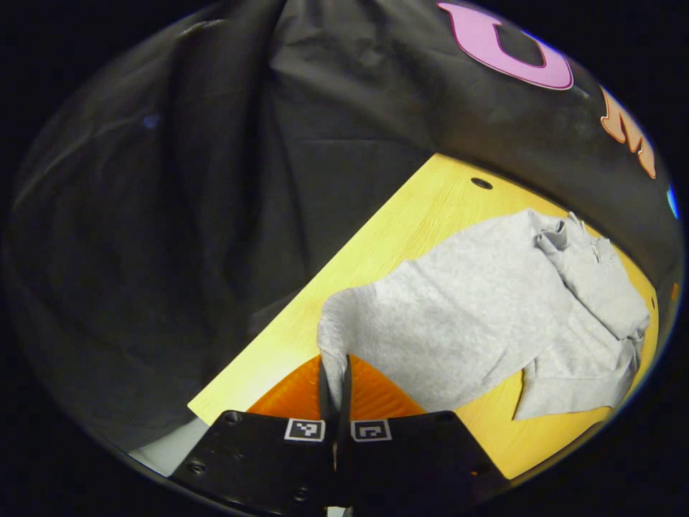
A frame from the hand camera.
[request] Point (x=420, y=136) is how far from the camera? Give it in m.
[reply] Depth: 0.488 m.
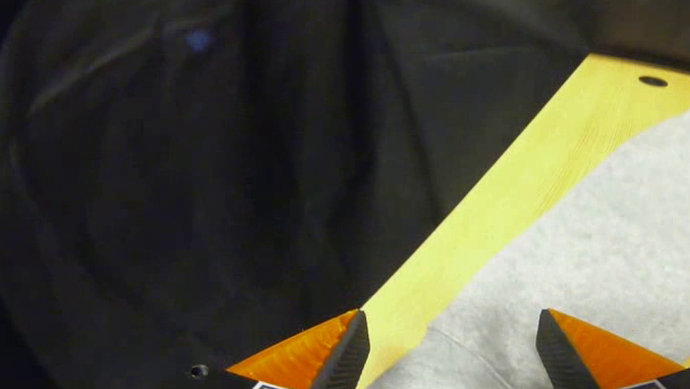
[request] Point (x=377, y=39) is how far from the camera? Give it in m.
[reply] Depth: 0.561 m.
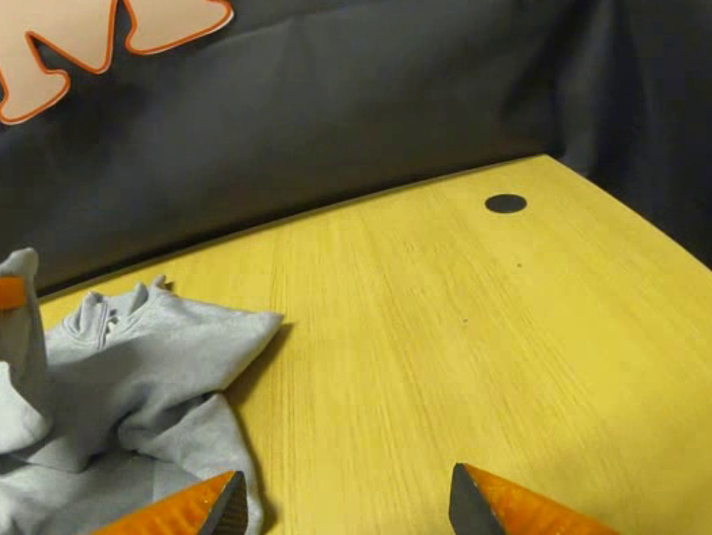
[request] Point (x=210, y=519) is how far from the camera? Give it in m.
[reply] Depth: 0.102 m.
